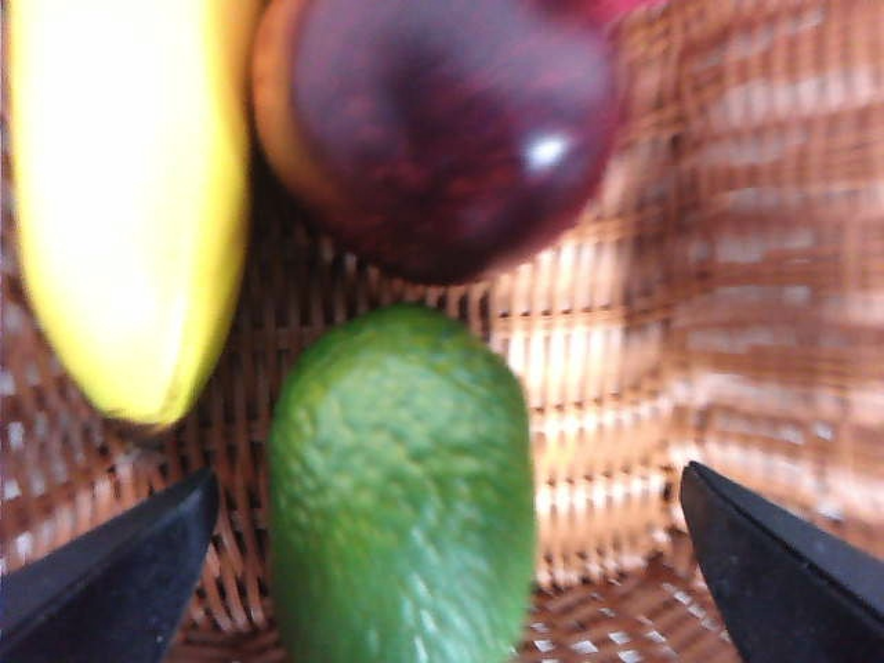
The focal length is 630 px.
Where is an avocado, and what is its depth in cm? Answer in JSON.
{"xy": [399, 497], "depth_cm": 10.2}
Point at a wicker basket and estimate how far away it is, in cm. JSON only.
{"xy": [717, 276], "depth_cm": 15.0}
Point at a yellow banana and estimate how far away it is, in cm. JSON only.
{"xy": [131, 207], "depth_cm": 10.6}
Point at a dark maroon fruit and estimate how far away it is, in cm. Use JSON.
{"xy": [442, 123], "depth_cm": 9.1}
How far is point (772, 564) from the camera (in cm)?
9.1
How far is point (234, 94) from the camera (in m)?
0.11
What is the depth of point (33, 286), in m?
0.11
